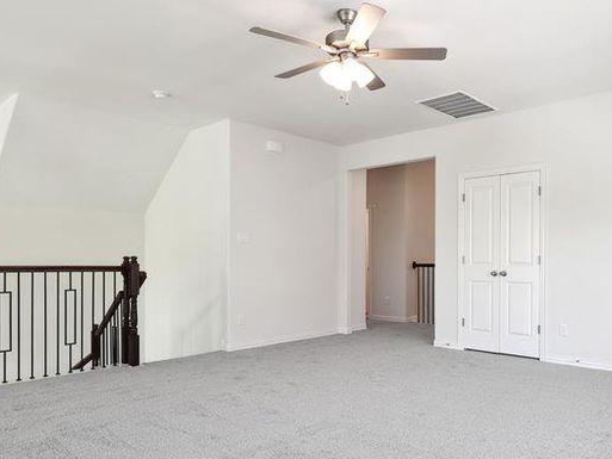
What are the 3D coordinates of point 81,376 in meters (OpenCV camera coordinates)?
(-2.00, 1.35, 4.68)

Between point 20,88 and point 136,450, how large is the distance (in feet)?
13.2

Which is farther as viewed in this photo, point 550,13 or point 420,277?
point 420,277

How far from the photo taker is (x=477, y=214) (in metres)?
5.61

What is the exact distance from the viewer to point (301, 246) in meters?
6.75

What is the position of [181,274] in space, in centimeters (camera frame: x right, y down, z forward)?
(-164, 64, 695)

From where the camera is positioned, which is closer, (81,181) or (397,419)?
(397,419)

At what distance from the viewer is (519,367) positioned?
15.0 feet

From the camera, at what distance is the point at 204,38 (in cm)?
393

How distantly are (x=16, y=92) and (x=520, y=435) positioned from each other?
5602mm

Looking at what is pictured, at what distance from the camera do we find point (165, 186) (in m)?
7.40

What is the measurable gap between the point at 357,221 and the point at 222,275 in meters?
2.32

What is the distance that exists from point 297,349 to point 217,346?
1015 millimetres

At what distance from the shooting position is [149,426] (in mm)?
3267

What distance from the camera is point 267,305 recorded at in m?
6.32

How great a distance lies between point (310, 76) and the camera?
15.1 feet

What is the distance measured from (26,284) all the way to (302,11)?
5740 millimetres

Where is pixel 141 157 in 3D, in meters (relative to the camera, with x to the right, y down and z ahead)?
(-2.12, -0.92, 6.91)

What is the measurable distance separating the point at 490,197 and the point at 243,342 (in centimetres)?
342

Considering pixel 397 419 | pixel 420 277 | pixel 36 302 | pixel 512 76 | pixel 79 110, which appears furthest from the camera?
pixel 420 277

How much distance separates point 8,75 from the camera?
16.2 ft

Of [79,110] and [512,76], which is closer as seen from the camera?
[512,76]

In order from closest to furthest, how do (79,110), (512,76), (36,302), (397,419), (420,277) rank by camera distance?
(397,419) < (512,76) < (79,110) < (36,302) < (420,277)
